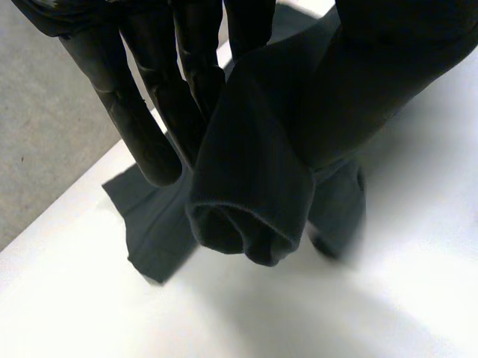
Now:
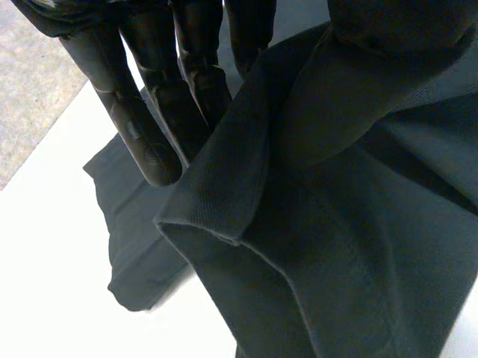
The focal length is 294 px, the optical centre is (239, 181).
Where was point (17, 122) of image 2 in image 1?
[42, 177]
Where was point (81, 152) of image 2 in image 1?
[98, 212]
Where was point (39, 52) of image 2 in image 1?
[77, 116]
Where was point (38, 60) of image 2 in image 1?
[74, 123]
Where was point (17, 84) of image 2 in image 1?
[51, 142]
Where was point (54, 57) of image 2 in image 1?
[89, 120]
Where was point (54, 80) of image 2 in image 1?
[84, 141]
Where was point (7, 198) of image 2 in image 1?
[13, 251]
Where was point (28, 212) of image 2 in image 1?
[32, 269]
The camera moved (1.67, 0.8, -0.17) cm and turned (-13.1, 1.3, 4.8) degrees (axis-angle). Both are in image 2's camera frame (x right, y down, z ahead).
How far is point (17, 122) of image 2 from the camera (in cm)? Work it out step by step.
In image 1: (42, 177)
Lens distortion: small
Corrected for the turn = (42, 177) rotated by (13.1, -1.3, -4.8) degrees = (25, 126)
Shift in x = 25 − 17 = 8 px, too small to triangulate
Depth ≈ 57.1 cm
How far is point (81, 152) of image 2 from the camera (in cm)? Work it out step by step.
In image 1: (98, 212)
Lens distortion: small
Corrected for the turn = (98, 212) rotated by (13.1, -1.3, -4.8) degrees = (90, 157)
Shift in x = 90 − 81 = 9 px, too small to triangulate
Depth ≈ 47.8 cm
